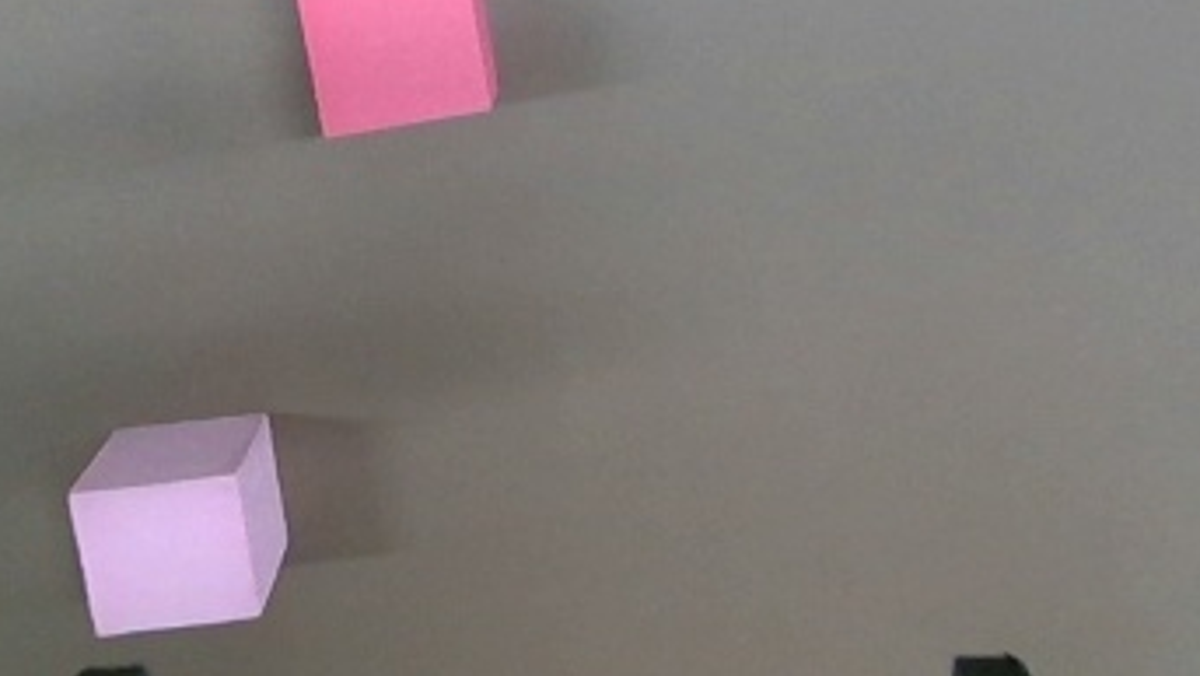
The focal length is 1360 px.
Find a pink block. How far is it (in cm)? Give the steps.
Location: (397, 22)
Edges: (309, 53), (488, 23)
Apparent span = sqrt((488 - 309)**2 + (53 - 23)**2) = 181 px
Physical span ~ 6.1 cm
Distance = focal length * physical span / apparent span = 1360 * 6.1 / 181 = 45.8 cm
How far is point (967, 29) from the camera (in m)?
0.528
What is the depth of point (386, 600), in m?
0.573
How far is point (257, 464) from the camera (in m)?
0.525
